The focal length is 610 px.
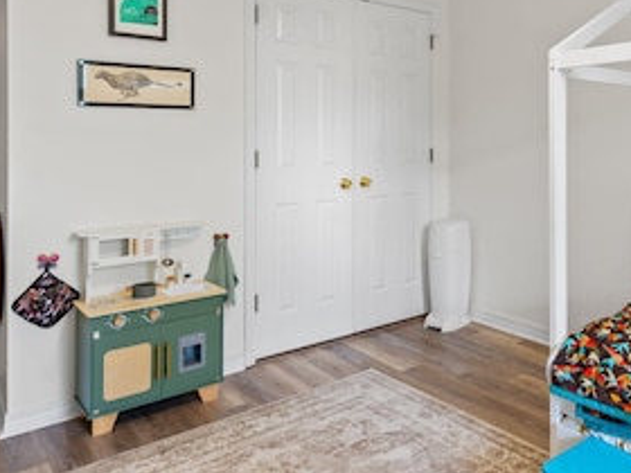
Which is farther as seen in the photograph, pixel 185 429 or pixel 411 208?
pixel 411 208

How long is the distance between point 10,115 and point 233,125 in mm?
925

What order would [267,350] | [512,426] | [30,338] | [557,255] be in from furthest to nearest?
[267,350], [30,338], [512,426], [557,255]

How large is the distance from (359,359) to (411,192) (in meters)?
1.11

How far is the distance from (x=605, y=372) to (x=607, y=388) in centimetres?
5

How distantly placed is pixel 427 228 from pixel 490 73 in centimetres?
110

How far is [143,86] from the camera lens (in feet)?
10.0

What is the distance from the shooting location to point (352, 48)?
3.61m

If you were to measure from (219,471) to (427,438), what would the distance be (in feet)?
2.48

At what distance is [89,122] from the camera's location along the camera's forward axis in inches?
118

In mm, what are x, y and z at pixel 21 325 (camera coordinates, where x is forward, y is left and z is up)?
(2996, 1135, -327)

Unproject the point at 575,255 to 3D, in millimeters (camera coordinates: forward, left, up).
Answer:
(3228, -1445, -123)

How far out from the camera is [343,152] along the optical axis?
12.1 feet

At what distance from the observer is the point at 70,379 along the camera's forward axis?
10.2ft

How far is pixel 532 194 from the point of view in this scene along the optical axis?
3437 millimetres

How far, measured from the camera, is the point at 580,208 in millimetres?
3169

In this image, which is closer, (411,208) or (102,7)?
(102,7)

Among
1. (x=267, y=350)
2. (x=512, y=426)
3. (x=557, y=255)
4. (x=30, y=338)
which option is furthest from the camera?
(x=267, y=350)

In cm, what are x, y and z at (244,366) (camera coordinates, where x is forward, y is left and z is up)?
(349, 31, -64)

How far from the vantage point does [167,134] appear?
3169 millimetres

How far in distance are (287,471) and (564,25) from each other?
2.56 meters

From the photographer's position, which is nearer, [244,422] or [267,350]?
[244,422]

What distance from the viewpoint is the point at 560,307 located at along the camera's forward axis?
1964 mm
